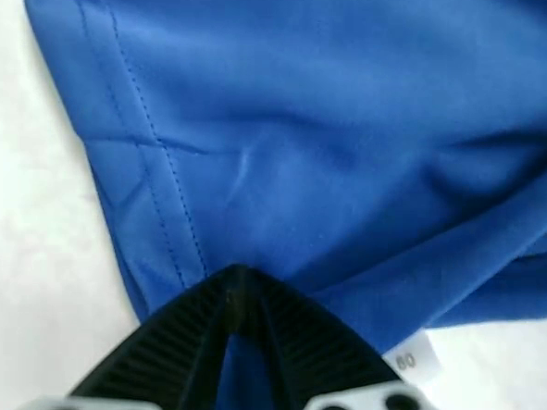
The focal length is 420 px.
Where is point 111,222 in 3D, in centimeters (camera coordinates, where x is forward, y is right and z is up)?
(12.6, -4.9, -0.5)

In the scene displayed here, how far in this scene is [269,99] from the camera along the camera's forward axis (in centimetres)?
11.8

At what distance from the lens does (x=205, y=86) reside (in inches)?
4.67

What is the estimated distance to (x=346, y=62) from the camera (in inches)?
4.60

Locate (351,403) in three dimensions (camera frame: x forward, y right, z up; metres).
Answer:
(0.070, 0.013, -0.033)

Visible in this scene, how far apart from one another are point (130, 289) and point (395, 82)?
0.099 metres

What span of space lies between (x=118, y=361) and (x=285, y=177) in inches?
2.56

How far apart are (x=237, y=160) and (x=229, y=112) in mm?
14

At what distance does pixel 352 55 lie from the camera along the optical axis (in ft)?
0.383

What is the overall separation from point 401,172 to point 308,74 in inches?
1.52

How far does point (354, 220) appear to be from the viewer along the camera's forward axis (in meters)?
0.123

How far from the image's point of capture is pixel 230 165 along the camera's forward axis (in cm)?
12.3

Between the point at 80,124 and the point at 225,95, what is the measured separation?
4.4 cm

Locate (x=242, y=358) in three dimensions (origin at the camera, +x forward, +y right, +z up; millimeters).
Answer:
(121, -9, -45)

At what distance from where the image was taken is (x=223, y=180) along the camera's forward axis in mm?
124

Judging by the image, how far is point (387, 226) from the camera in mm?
124

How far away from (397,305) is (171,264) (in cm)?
6.7

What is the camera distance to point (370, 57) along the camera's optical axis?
0.116 metres
